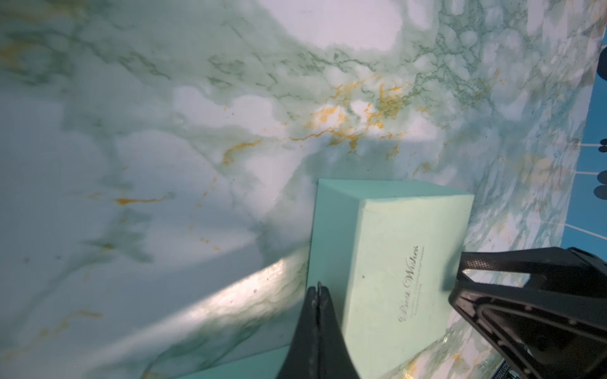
Which is the more faraway one, point column 186, row 117 or point column 302, row 138?

Point column 302, row 138

Estimate the true distance between point column 186, row 117 and point column 413, row 42.

Approximately 13.7 cm

Which is farther from the spot the photo was taken from, point column 556, row 201 or point column 207, row 43?

Point column 556, row 201

Please estimate how far point column 302, row 138 lies from point column 381, row 282.

Approximately 7.5 cm

Distance of point column 381, row 282 from the lens?

Approximately 9.9 cm

